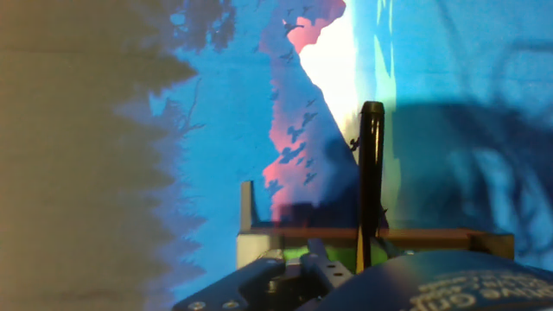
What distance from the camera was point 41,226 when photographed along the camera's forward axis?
36.7 centimetres

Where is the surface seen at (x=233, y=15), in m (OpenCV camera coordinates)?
(-0.049, -0.144, 0.400)

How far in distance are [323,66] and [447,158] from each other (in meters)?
0.162

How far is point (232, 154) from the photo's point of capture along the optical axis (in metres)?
0.390

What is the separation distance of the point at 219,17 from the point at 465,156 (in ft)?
0.964

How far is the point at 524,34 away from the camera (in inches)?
16.95

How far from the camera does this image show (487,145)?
417 millimetres

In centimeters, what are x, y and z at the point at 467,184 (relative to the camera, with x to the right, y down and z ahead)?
(19.4, 2.9, 41.2)

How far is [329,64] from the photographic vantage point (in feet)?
1.333

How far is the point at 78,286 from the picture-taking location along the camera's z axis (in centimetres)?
36.7

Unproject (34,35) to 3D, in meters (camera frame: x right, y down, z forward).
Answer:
(-0.239, -0.117, 0.379)

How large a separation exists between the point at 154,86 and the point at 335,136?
189mm

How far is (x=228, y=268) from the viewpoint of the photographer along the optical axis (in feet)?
1.251

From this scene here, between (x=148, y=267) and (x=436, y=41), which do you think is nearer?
(x=148, y=267)

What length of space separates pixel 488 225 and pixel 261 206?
0.784ft

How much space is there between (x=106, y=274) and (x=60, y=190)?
3.57 inches

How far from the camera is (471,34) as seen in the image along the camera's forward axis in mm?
424

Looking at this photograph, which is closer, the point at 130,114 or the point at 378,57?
the point at 130,114

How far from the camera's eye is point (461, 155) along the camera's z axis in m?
0.413

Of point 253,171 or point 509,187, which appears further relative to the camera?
point 509,187

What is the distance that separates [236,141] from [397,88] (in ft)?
0.582
